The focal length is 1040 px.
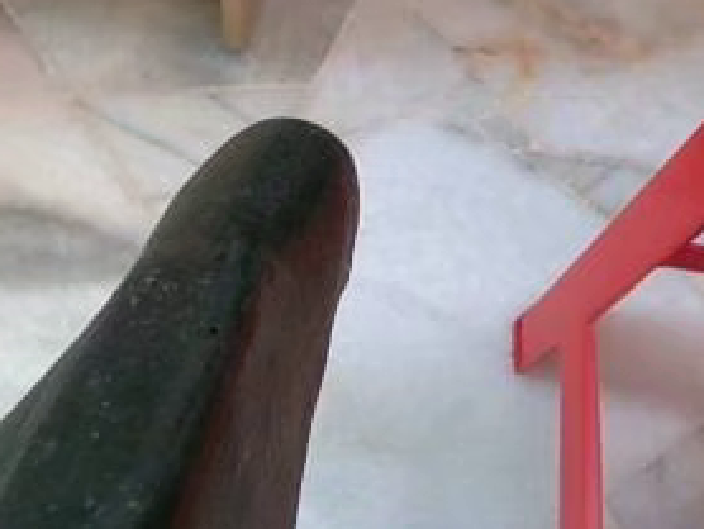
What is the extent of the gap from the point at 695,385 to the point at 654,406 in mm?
34

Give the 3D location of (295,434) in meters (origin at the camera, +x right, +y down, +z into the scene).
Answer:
(-0.004, 0.014, 0.088)

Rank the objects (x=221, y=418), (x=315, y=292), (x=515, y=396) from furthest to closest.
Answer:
(x=515, y=396), (x=315, y=292), (x=221, y=418)

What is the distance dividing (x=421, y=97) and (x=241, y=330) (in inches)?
28.64

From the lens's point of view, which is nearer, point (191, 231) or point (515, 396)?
point (191, 231)

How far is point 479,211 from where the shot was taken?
2.431ft

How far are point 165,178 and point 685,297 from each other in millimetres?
376

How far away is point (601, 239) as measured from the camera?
55.6cm

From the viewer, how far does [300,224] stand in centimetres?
8.8

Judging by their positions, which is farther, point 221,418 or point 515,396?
point 515,396

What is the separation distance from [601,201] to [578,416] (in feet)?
0.794

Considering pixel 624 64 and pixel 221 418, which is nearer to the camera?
pixel 221 418

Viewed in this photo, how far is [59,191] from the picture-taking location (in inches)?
28.72

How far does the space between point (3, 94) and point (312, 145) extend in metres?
0.710

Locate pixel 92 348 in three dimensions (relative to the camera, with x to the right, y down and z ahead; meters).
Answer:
(-0.016, 0.005, 0.069)

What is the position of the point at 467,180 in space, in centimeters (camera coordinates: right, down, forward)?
(8.5, -6.2, 75.2)

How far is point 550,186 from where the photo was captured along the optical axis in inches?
29.67

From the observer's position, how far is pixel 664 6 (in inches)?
33.25

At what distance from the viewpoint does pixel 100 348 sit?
69 mm

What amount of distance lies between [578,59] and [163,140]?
0.331 metres

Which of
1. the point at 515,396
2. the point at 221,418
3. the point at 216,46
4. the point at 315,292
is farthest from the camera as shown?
the point at 216,46

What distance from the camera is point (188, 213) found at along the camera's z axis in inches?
3.39

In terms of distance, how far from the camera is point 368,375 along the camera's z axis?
681 millimetres
